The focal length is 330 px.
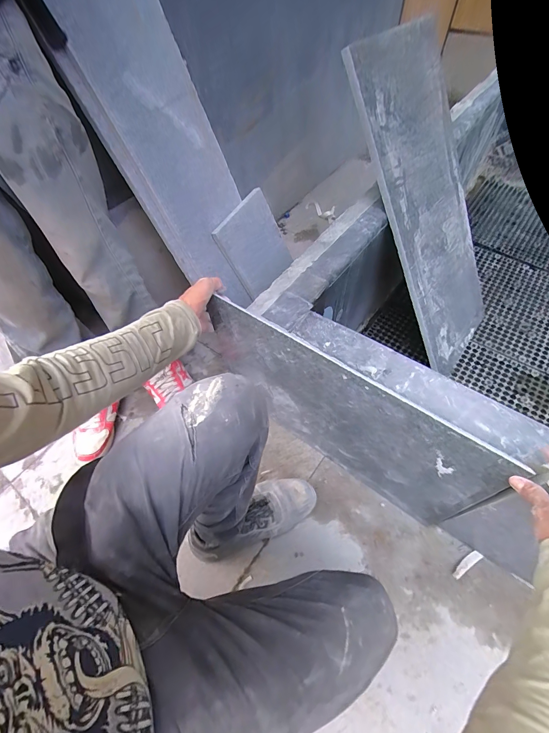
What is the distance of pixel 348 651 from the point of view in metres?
0.428

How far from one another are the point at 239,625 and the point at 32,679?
10.11 inches

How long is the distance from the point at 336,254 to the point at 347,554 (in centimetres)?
66.3

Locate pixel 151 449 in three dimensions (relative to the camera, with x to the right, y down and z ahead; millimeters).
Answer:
(-135, 92, 367)

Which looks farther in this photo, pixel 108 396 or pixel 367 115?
pixel 367 115

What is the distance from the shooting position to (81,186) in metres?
0.552

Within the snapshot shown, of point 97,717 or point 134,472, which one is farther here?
point 134,472

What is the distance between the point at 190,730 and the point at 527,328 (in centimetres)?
148.0

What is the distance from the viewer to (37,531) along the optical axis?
1.309 feet

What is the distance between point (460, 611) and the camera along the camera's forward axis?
2.169 feet

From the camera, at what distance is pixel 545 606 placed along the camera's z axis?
29.6 centimetres

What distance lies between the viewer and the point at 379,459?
0.651 metres

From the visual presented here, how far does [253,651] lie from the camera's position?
40.2 cm

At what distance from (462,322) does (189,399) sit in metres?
1.102

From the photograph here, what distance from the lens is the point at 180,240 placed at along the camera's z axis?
726 mm

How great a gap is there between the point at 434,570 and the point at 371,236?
2.488ft

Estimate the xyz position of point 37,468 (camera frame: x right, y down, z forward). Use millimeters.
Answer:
(-625, 269, 878)

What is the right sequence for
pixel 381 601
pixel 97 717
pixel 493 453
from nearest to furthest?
pixel 97 717, pixel 493 453, pixel 381 601

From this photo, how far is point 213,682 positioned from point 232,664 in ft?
0.084

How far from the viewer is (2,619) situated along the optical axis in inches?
8.95

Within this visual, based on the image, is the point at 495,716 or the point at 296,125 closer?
the point at 495,716

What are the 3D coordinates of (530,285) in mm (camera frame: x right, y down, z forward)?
(1070, -340, 1397)

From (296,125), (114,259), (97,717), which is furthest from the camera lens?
(296,125)
